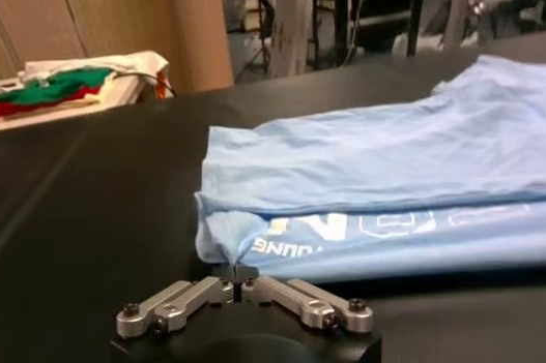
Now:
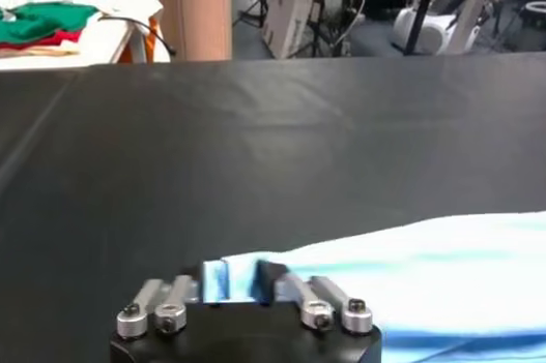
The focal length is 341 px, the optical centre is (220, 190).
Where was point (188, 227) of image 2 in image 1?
[183, 199]
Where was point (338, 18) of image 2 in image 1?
[333, 52]
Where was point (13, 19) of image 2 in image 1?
[47, 85]
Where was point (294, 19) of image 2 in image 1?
[294, 60]
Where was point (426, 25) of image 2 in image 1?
[420, 47]
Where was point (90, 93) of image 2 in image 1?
[109, 127]
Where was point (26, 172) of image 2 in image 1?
[62, 183]
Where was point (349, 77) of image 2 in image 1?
[319, 85]
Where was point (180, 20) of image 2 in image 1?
[187, 72]
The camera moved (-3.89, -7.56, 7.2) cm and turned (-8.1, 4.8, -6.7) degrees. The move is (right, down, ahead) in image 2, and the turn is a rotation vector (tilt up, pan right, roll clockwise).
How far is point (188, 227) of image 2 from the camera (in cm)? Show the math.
Match in image 1: (183, 199)
Lens distortion: small
With the camera's turn undone = (183, 199) rotated by (8.1, -4.8, 6.7) degrees = (155, 144)
Shift in y = 144 - 227 = -83 px
Pixels from centre = 144 - 190 = -46 px
Depth = (focal length · move down - pixels from centre · move ahead) / shift = (341 · (-7.56) - (-46) · 7.2) / (-83) = (-2577.96 - (-331.2)) / (-83) = -2246.76 / (-83) = 27.1 cm
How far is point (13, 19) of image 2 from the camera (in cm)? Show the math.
Match in image 1: (47, 85)
Lens distortion: small
With the camera's turn undone = (47, 85) rotated by (8.1, -4.8, 6.7) degrees = (15, -1)
Shift in y = -1 - 19 = -20 px
Pixels from centre = -1 - 190 = -191 px
Depth = (focal length · move down - pixels from centre · move ahead) / shift = (341 · (-7.56) - (-191) · 7.2) / (-20) = (-2577.96 - (-1375.2)) / (-20) = -1202.76 / (-20) = 60.1 cm
